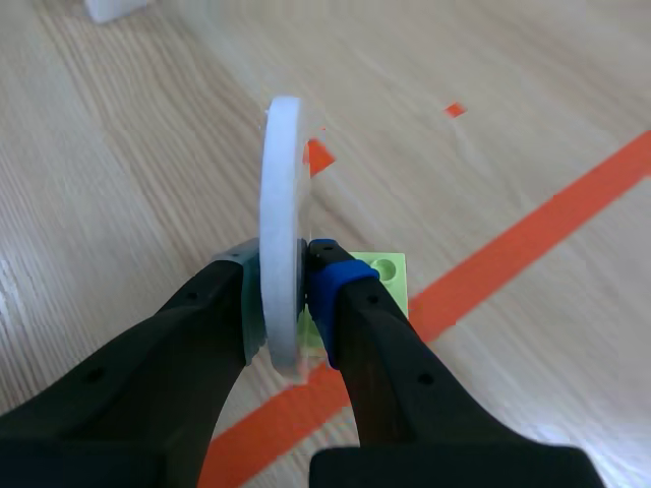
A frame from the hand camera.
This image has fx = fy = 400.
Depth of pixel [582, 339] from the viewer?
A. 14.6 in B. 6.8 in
B
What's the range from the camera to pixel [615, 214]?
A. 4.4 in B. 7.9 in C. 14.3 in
B
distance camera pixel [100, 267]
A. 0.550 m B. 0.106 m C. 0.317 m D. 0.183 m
D
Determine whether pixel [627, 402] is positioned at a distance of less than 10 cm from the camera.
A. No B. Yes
A
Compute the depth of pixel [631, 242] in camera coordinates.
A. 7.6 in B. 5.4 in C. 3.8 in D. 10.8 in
A
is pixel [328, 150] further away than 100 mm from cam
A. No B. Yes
B
